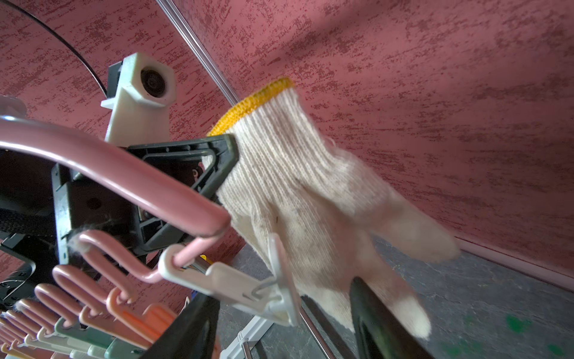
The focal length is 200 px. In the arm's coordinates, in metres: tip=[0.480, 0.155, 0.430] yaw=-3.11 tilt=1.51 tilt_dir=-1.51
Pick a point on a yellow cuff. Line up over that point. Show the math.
Yellow cuff: pixel (272, 90)
Spot straight below the gripper: (285, 290)
Gap right in the image ~ 0.034 m, ignoring height (the point only appears left of the landing spot because of the viewpoint)
Gap up in the image ~ 0.054 m
Image right, in the arm's axes = (cos(yaw), sin(yaw)) = (cos(-3.11), sin(-3.11)) = (-1.000, -0.032)
Image up, in the arm's axes = (-sin(yaw), cos(yaw)) = (0.032, -1.000)
Move = gap right * image right + gap up * image up = 0.034 * (-1.000, -0.032) + 0.054 * (0.032, -1.000) = (-0.032, -0.055) m
Goal = tip + move = (0.480, 0.155) + (-0.032, -0.055) = (0.448, 0.100) m
Length of the move = sqrt((-0.032)**2 + (-0.055)**2) = 0.064 m
Already lined up (within 0.02 m)? 0.064 >= 0.02, so no
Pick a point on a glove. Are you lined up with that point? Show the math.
Glove: pixel (300, 190)
Spot straight below the gripper: (285, 290)
Gap right in the image ~ 0.023 m
Gap up in the image ~ 0.035 m
Image right, in the arm's axes = (cos(yaw), sin(yaw)) = (cos(-3.11), sin(-3.11)) = (-1.000, -0.032)
Image up, in the arm's axes = (-sin(yaw), cos(yaw)) = (0.032, -1.000)
Move = gap right * image right + gap up * image up = 0.023 * (-1.000, -0.032) + 0.035 * (0.032, -1.000) = (-0.022, -0.036) m
Goal = tip + move = (0.480, 0.155) + (-0.022, -0.036) = (0.458, 0.119) m
Length of the move = sqrt((-0.022)**2 + (-0.036)**2) = 0.042 m
Lined up (within 0.02 m)? 0.042 >= 0.02, so no
